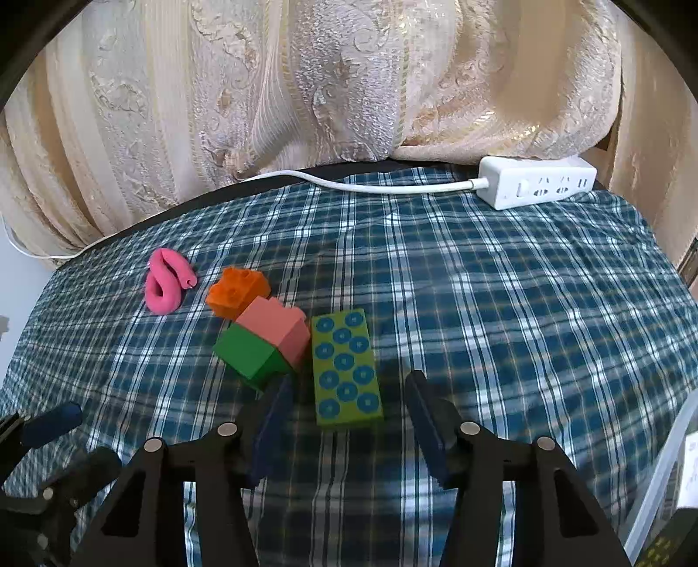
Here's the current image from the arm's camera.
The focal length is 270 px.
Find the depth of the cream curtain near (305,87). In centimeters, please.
approx. 18.0 centimetres
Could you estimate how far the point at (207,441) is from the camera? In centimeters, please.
approx. 6.7 centimetres
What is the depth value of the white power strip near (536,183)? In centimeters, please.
approx. 19.1 centimetres
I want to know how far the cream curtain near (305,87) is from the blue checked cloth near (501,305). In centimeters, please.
approx. 23.9 centimetres
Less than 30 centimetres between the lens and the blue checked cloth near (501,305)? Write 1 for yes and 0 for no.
1
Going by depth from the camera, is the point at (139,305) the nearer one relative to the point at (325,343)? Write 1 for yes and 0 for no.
0
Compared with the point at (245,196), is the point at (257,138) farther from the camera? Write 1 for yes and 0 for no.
0
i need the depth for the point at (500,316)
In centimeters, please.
approx. 14.0 centimetres
